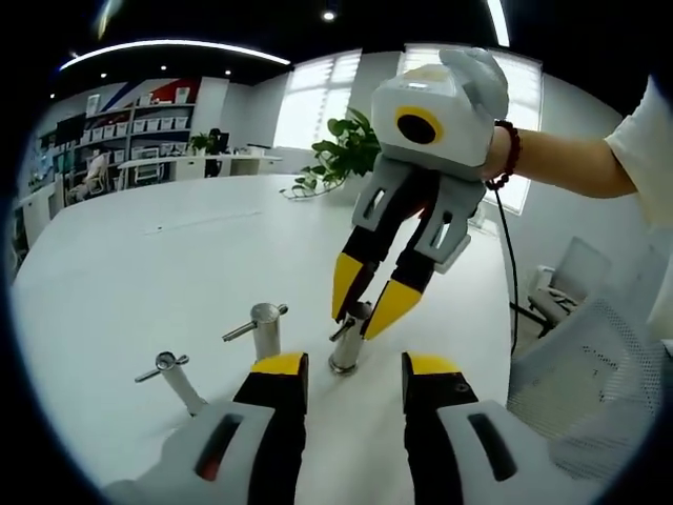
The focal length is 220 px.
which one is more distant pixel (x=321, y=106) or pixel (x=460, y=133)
I'd go with pixel (x=321, y=106).

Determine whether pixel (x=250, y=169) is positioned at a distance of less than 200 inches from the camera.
Yes

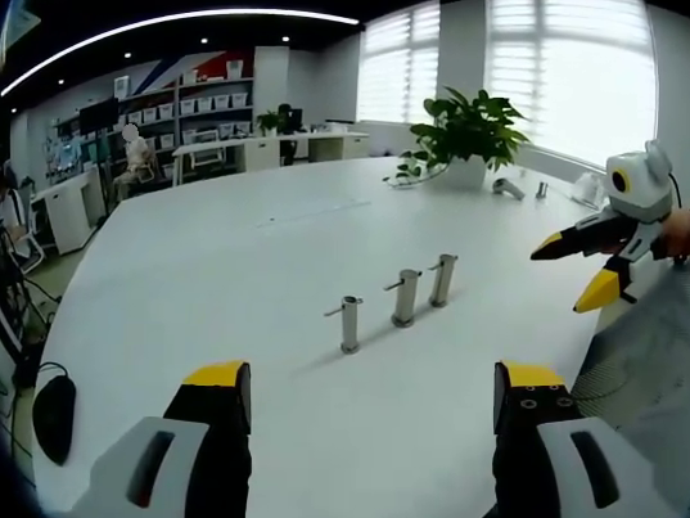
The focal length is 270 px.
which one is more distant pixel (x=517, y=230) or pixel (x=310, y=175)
I'd go with pixel (x=310, y=175).

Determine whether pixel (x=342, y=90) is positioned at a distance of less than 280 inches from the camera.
Yes

